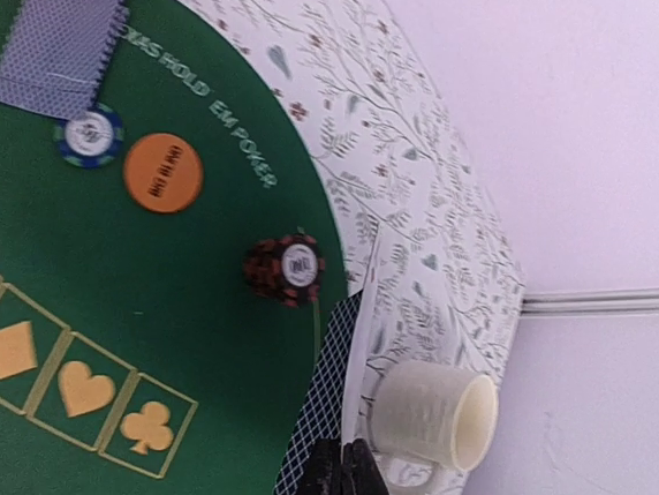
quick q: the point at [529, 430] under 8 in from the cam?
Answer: no
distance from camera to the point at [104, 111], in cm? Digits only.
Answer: 19.0
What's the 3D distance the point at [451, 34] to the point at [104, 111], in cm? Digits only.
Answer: 38.7
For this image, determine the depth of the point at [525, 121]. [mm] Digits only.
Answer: 439
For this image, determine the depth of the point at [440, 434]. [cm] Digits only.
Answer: 27.9
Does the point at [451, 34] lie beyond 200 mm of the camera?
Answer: yes
